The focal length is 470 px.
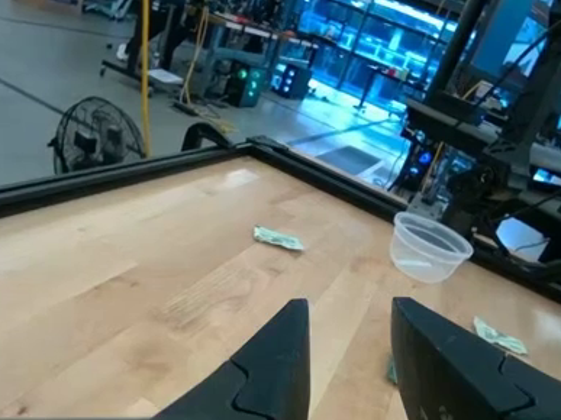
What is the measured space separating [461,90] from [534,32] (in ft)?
0.728

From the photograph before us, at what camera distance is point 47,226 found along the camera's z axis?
412 mm

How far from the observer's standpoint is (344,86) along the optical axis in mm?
4410

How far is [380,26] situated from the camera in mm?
4208

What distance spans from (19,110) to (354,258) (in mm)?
2898

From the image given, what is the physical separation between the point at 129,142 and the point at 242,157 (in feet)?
3.805

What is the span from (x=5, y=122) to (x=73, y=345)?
9.129 ft

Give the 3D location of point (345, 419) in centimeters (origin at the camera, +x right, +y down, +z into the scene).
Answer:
(4.5, 14.4, 31.3)

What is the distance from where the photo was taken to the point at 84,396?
0.266m

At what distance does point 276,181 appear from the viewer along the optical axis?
2.411 ft

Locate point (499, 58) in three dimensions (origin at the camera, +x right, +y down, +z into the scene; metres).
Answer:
(0.551, -0.381, 1.167)

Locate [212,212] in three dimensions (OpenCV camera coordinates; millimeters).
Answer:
(-79, 3, 554)

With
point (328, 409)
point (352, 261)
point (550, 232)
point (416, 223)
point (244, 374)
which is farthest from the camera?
point (550, 232)

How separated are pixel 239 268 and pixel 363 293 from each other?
0.137m

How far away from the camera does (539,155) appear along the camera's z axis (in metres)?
1.053

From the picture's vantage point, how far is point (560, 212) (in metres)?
0.924

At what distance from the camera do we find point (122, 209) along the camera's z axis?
490mm

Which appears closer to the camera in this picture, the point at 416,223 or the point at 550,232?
the point at 416,223

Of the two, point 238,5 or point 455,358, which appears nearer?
point 455,358

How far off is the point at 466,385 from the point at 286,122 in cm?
420.6

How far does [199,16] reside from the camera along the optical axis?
158.40 inches

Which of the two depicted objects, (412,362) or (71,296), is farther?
(71,296)

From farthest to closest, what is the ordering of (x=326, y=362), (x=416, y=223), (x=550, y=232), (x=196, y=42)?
1. (x=196, y=42)
2. (x=550, y=232)
3. (x=416, y=223)
4. (x=326, y=362)
